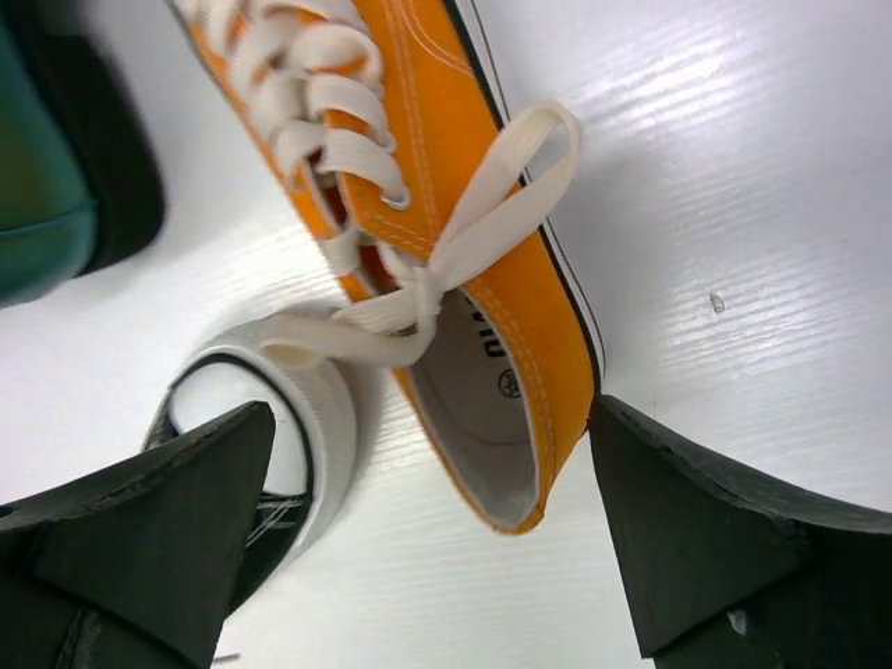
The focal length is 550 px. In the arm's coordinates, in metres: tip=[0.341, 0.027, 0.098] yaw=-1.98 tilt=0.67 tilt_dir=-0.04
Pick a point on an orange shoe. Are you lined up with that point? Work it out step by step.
Orange shoe: pixel (360, 101)
Spot straight below the gripper: (476, 352)
Offset right in the picture ≈ -0.022 m
Offset up in the picture ≈ 0.080 m
Picture right, in the arm's axes = (cos(yaw), sin(yaw)) = (cos(-1.98), sin(-1.98)) = (-0.398, -0.917)
Picture up, in the arm's axes = (-sin(yaw), cos(yaw)) = (0.917, -0.398)
Move = offset right * picture right + offset up * picture up = -0.022 * (-0.398, -0.917) + 0.080 * (0.917, -0.398) = (0.082, -0.012) m
Target = tip + move = (0.341, 0.027) + (0.082, -0.012) = (0.423, 0.015) m
Distance to move = sqrt(0.082^2 + (-0.012)^2) = 0.083 m
Lined up (within 0.02 m)? 0.083 >= 0.02, so no
